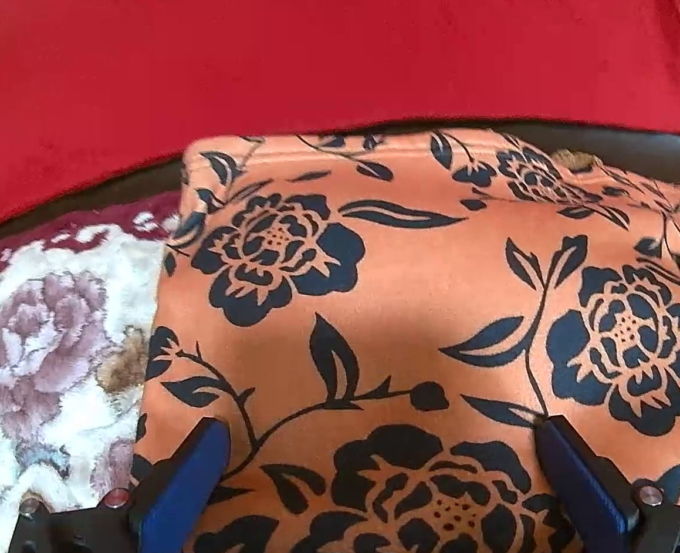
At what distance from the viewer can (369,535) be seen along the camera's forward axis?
0.085 metres

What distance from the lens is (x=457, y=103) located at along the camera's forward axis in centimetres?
29.8

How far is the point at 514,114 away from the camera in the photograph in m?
0.296

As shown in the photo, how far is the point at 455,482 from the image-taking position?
0.298 ft

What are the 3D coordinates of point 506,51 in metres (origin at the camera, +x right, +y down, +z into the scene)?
(0.155, -0.231, 0.280)

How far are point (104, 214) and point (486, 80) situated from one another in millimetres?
382

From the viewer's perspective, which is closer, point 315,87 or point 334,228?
point 334,228

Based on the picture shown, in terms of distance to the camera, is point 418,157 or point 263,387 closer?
point 263,387

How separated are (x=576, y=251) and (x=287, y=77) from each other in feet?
0.955

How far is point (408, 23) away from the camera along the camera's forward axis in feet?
0.924

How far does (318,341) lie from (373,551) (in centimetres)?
7.3

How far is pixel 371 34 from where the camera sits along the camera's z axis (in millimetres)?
287

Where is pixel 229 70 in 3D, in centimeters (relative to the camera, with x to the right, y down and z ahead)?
(-11.2, -20.3, 30.0)

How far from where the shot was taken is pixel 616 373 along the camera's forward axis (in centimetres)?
9.8

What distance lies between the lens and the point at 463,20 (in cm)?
27.6

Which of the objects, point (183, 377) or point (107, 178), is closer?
point (183, 377)

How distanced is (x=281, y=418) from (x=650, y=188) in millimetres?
308

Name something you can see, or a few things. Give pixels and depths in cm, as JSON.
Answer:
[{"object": "folded orange garment", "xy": [440, 336], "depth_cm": 11.8}]
